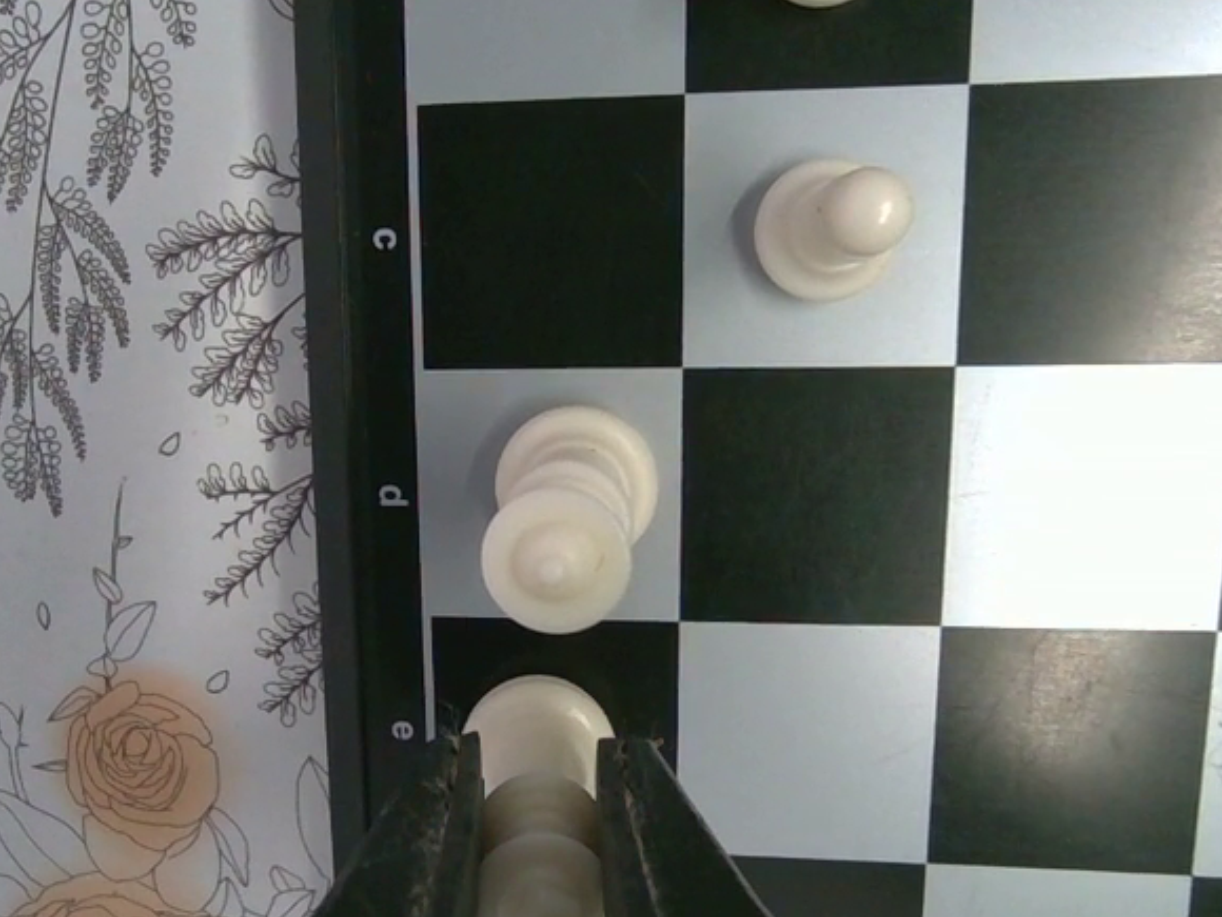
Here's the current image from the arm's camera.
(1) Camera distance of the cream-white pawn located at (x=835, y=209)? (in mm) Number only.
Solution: 87
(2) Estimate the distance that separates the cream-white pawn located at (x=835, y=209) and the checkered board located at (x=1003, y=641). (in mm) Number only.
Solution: 59
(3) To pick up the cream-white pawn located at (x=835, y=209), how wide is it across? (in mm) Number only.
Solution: 15
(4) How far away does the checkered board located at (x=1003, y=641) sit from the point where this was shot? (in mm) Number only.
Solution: 111
